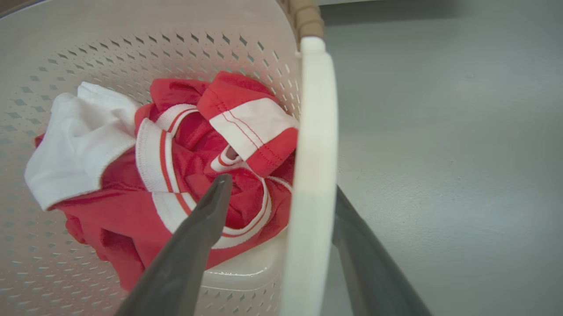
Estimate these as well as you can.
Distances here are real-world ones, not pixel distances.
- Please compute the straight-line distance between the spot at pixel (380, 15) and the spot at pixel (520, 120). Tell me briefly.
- About 6.5 in apart.
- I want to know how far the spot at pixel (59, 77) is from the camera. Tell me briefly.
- Estimated at 7.6 in.
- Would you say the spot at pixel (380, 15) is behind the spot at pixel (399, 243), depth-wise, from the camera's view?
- yes
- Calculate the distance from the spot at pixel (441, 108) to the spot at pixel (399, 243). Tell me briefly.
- Looks like 5.2 in.
